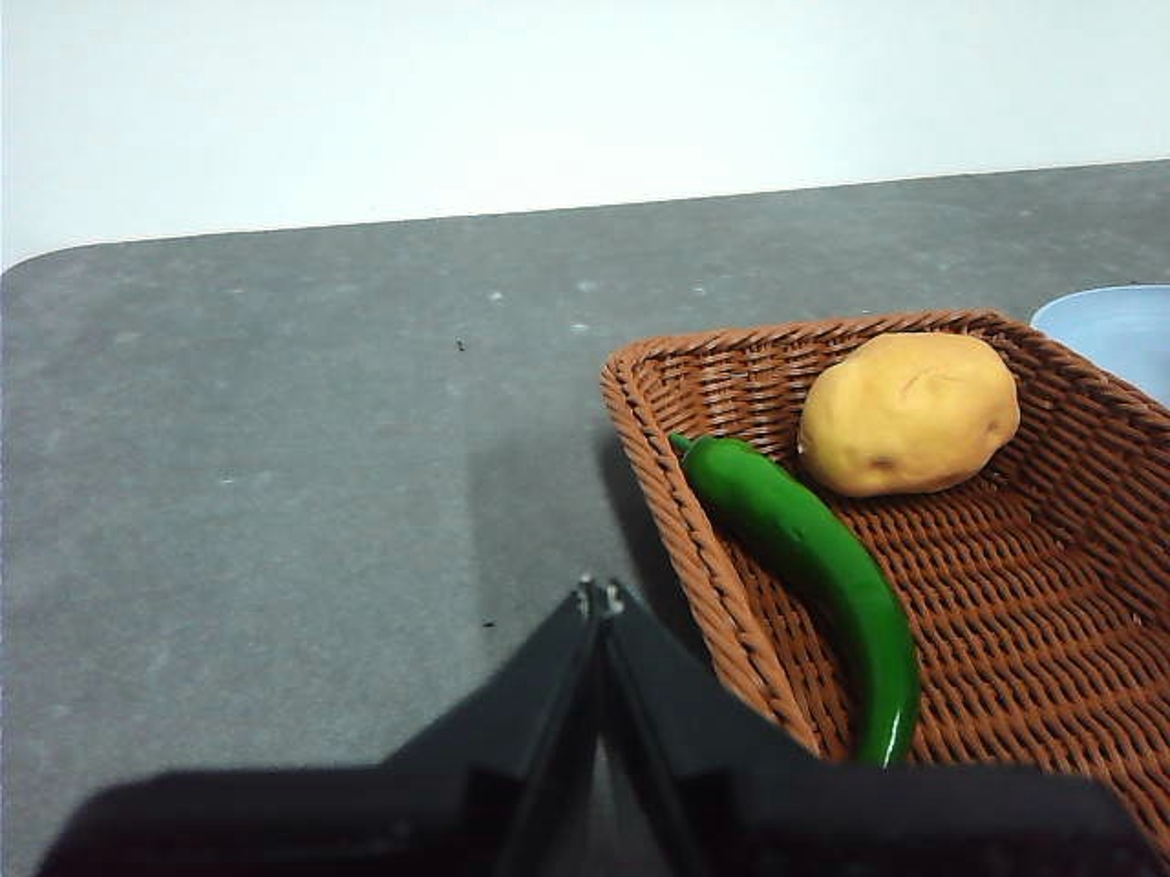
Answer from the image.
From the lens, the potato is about 30.7 cm away.
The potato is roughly 8.3 cm across.
